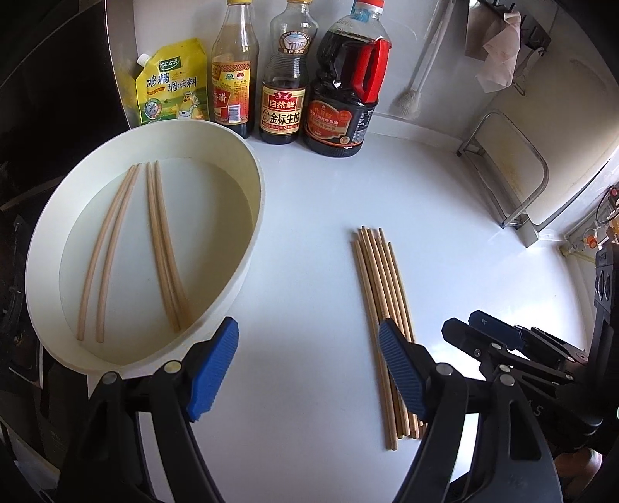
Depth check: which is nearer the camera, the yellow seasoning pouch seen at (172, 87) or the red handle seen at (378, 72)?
The red handle sits closer.
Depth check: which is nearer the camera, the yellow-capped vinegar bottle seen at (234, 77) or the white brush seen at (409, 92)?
The yellow-capped vinegar bottle sits closer.
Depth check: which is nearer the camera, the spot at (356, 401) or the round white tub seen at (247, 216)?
The spot at (356, 401) sits closer.
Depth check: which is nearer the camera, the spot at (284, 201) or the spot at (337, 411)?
The spot at (337, 411) sits closer.
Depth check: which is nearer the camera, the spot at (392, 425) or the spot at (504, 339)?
The spot at (504, 339) sits closer.
